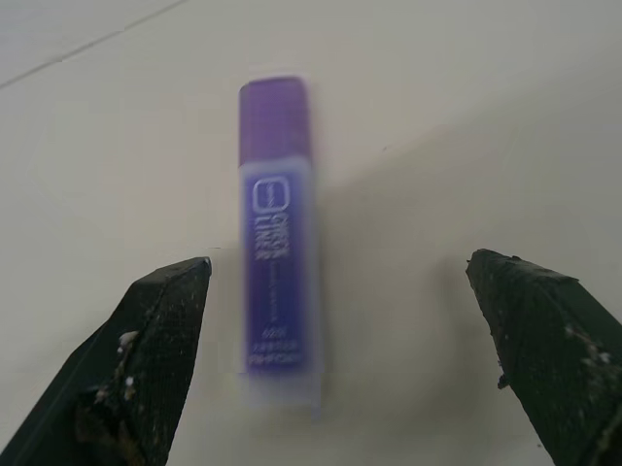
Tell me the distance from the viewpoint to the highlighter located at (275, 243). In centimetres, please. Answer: Seen from the camera, the highlighter located at (275, 243) lies at a depth of 13 cm.
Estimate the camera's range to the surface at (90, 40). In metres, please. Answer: The z-distance from the camera to the surface at (90, 40) is 0.21 m.
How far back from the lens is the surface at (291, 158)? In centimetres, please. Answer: Seen from the camera, the surface at (291, 158) lies at a depth of 14 cm.
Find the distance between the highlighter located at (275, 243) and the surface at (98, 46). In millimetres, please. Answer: The real-world distance between the highlighter located at (275, 243) and the surface at (98, 46) is approximately 167 mm.
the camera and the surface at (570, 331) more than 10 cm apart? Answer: No
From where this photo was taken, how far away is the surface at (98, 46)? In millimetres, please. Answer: The camera is separated from the surface at (98, 46) by 207 mm.
